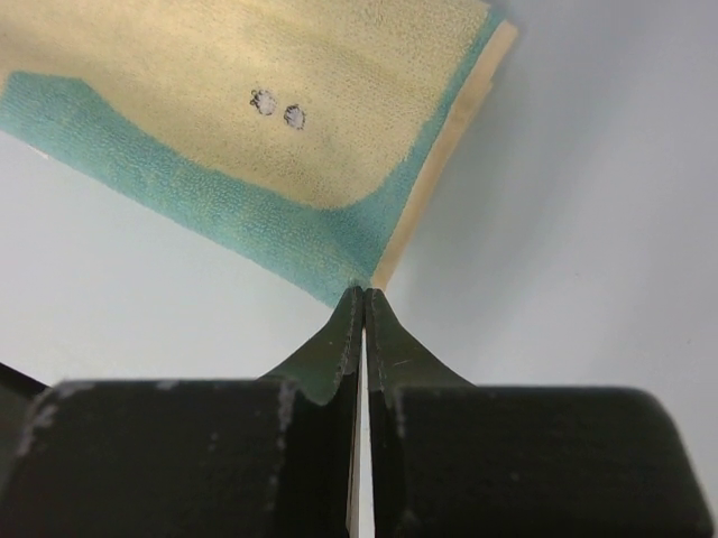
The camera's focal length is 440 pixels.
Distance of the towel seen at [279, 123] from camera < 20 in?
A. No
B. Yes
B
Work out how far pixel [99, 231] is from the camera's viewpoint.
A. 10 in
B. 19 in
A
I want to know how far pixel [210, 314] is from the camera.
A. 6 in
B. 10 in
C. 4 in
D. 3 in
B
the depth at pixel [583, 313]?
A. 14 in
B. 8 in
B
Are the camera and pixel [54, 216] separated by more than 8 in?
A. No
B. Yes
B
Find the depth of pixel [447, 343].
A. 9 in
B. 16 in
A
